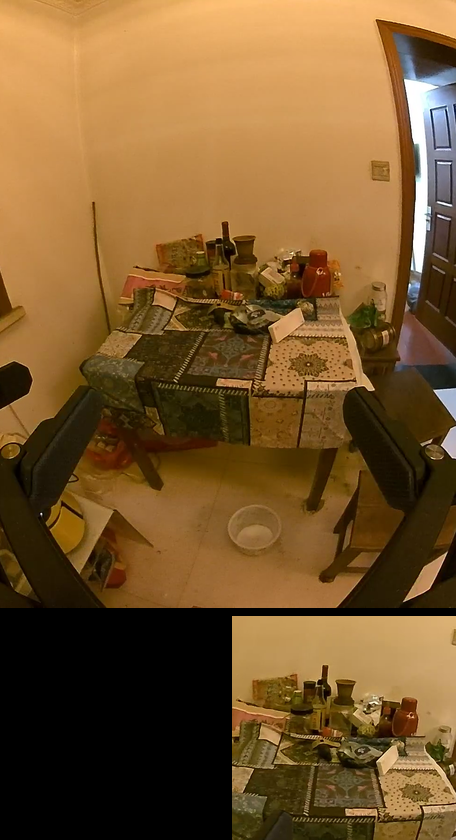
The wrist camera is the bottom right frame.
need distance the surface at (362,772) to the surface at (380,680)
Round it. Spell it out.
=> Fifty-eight centimetres
Out of the surface at (420,693) and the table seen at (298,788), which one is the farther away?
=> The surface at (420,693)
Less than 200 centimetres between the lens and the surface at (362,772)? Reply YES or NO.
=> YES
The surface at (353,741) is how far from the table seen at (298,788)? Round it. Spell it out.
=> Thirty-four centimetres
How far away does the surface at (266,829) sit from the point where this was shot? Round it. Spell it out.
=> Ten centimetres
